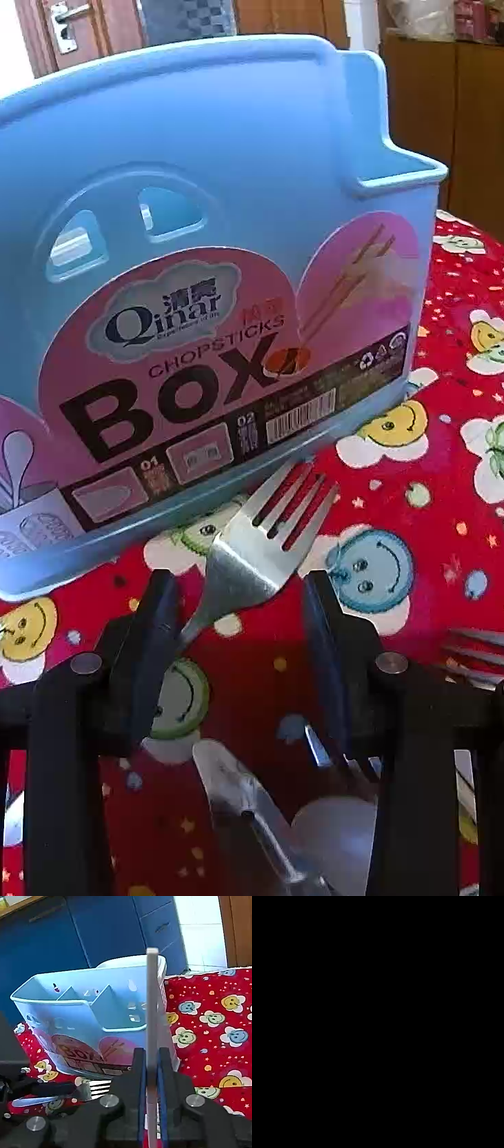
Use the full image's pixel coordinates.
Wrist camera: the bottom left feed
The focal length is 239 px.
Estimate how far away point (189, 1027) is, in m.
0.36
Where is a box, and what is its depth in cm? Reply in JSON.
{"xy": [86, 1012], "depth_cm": 22.3}
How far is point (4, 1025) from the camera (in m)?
0.19
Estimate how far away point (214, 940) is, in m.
1.46
